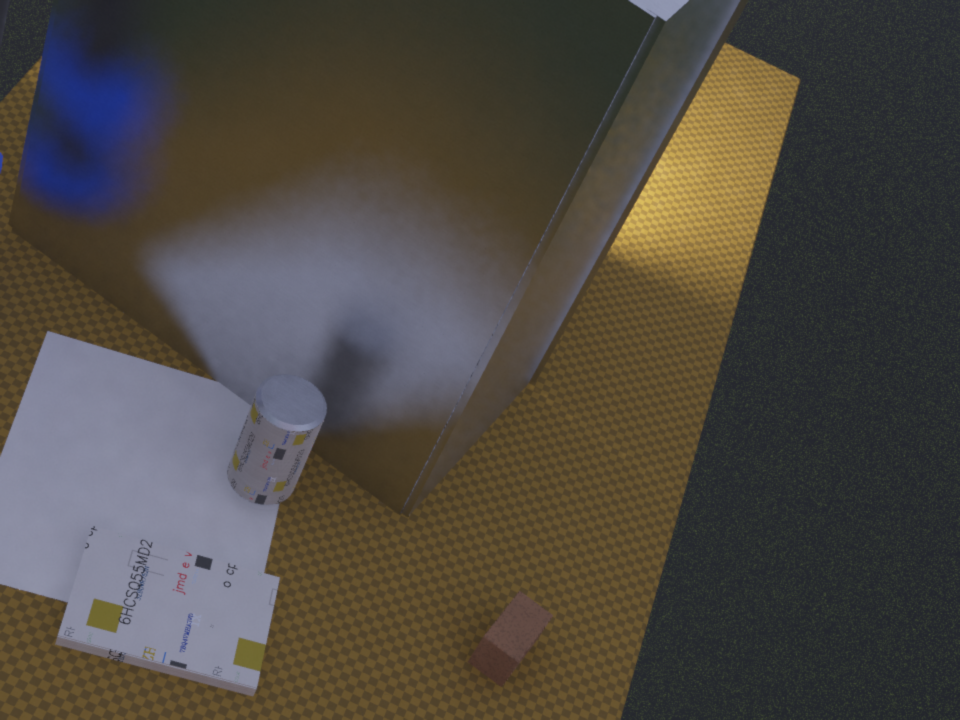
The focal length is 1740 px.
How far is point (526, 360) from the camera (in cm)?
173.1
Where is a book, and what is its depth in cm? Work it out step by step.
Location: (169, 611)
Edge pixels: (73, 585), (267, 636)
Size in the image = √((267 - 73)² + (636 - 585)²) = 201 px
True size ≈ 17.3 cm
Distance from the camera = focal length × true size / size in the image = 1740 × 17.3 / 201 = 149.8 cm
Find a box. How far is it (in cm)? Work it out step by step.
Location: (510, 638)
Edge pixels: (483, 673), (536, 603)
Size in the image = √((536 - 483)² + (673 - 603)²) = 88 px
True size ≈ 8.1 cm
Distance from the camera = focal length × true size / size in the image = 1740 × 8.1 / 88 = 160.2 cm
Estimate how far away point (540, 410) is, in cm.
184.0
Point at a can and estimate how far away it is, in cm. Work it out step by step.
Location: (276, 439)
Edge pixels: (243, 427), (309, 452)
Size in the image = √((309 - 243)² + (452 - 427)²) = 71 px
True size ≈ 6.3 cm
Distance from the camera = focal length × true size / size in the image = 1740 × 6.3 / 71 = 154.4 cm
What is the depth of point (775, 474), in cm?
300.2
